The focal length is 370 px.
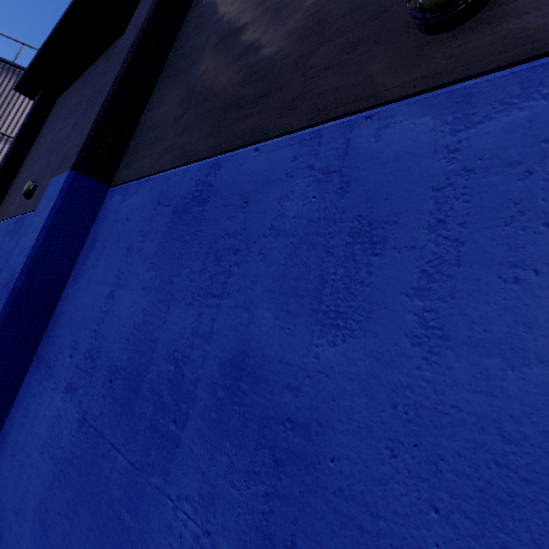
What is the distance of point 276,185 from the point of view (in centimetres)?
250

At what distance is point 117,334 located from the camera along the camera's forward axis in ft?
11.1

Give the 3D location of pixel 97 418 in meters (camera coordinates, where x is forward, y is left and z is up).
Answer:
(3.12, 1.38, -1.11)

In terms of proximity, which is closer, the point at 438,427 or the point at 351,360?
the point at 438,427

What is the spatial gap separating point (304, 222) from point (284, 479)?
4.33 ft

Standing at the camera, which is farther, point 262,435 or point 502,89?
point 262,435

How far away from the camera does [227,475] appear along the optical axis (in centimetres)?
198

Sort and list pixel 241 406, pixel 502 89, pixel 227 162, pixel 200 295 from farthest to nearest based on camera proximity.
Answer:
pixel 227 162 → pixel 200 295 → pixel 241 406 → pixel 502 89

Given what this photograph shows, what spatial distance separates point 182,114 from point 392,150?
3.14 meters

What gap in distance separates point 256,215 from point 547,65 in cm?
178

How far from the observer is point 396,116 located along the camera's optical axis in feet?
6.37

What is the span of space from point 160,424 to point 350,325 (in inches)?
59.6

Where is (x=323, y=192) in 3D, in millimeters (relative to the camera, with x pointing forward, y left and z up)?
(2156, -300, 499)

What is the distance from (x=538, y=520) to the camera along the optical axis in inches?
42.7

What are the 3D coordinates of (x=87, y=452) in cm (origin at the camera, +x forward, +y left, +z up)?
(304, 141, -133)

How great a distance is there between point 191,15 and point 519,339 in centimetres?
643

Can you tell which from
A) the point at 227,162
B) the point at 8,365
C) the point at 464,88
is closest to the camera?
the point at 464,88

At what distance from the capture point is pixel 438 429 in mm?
1340

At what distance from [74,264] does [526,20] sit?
5.13m

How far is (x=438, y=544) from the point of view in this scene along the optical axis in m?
1.24

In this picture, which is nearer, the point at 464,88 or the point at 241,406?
the point at 464,88

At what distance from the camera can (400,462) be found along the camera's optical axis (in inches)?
55.1

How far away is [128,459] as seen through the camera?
8.63 feet
